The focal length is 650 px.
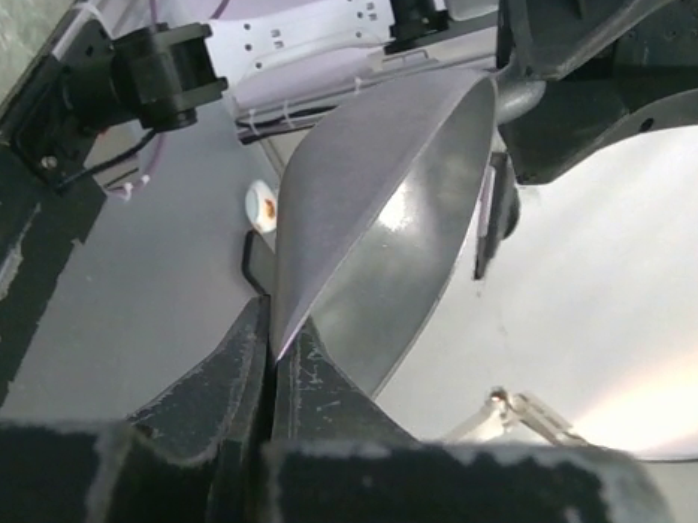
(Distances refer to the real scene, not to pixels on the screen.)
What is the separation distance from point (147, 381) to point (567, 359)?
1.425 meters

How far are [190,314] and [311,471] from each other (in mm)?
724

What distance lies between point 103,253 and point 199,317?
0.175 metres

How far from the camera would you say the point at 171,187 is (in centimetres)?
73.1

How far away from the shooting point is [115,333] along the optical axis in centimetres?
60.2

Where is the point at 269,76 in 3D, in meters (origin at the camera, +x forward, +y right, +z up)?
(0.900, -0.113, 0.262)

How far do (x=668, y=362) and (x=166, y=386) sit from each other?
153.7cm

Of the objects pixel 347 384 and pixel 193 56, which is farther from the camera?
pixel 193 56

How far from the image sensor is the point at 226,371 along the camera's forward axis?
0.320 feet

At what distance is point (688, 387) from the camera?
187.9 centimetres

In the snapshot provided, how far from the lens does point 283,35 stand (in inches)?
22.25

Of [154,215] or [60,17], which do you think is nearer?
[60,17]

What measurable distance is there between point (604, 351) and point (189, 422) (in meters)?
1.844

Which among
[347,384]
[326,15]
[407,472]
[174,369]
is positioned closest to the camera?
[407,472]

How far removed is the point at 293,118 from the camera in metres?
0.908

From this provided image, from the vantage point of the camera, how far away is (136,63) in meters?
0.520

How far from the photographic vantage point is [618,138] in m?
0.280

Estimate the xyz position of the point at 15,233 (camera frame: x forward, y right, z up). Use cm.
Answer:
(50.3, -26.9, 2.2)

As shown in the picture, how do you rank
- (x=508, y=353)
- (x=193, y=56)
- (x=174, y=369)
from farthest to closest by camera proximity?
(x=508, y=353) → (x=174, y=369) → (x=193, y=56)

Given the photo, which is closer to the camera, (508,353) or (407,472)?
(407,472)

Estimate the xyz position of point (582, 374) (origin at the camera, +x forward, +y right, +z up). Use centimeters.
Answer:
(186.7, 65.2, -31.6)

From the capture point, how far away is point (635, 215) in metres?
1.360

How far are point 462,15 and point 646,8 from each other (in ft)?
1.301
